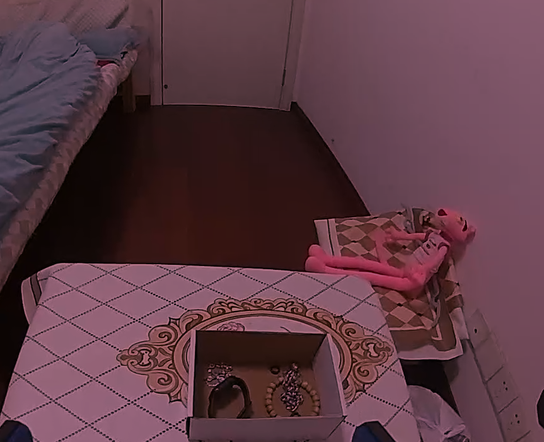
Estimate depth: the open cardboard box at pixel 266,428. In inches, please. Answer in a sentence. I'd say 15.3 inches.
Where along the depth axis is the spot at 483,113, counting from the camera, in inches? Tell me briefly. 36.0 inches from the camera.
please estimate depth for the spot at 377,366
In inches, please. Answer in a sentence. That's 21.3 inches.
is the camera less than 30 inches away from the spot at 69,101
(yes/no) no
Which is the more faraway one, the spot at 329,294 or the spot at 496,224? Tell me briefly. The spot at 496,224, by depth.
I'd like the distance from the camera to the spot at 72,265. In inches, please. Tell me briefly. Around 23.4 inches.
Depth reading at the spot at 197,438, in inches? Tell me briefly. About 15.6 inches.
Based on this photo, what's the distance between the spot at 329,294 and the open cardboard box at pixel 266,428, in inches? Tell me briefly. 11.7 inches or so.
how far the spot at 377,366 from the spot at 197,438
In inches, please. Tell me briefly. Just about 11.5 inches.
